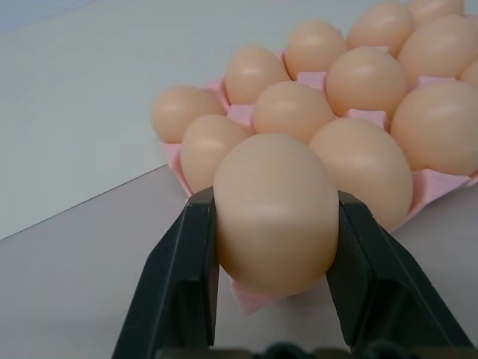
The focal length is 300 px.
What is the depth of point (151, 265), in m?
0.07
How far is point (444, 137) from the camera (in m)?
0.12
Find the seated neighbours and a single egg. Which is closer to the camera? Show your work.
Seated neighbours: at (364, 171), depth ≈ 10.5 cm
Single egg: at (275, 211), depth ≈ 7.3 cm
Compare the depths: 7.3 < 10.5
Closer: single egg
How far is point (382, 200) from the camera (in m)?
0.11
